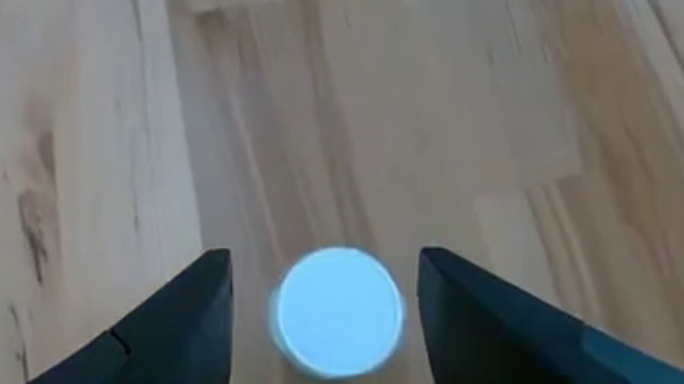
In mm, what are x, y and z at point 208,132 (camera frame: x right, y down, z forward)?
(-45, -20, 206)

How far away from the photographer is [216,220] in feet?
0.644

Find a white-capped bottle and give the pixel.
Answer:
[338, 313]

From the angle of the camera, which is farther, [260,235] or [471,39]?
[471,39]

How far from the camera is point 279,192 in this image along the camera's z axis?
0.661ft

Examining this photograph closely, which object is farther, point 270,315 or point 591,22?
point 591,22

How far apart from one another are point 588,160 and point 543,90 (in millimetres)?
28

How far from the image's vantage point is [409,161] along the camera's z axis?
0.687ft

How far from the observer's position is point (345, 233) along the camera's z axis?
0.653ft

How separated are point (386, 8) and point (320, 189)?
0.242 ft

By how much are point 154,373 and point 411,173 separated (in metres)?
0.153

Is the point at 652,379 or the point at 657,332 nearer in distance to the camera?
the point at 652,379

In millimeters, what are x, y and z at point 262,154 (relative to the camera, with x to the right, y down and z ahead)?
(-27, -13, 205)

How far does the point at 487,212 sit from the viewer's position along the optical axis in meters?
0.206

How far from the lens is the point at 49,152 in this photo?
0.649 ft

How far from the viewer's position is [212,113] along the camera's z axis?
0.682 ft

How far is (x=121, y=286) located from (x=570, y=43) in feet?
0.572

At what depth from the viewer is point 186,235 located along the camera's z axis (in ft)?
0.635
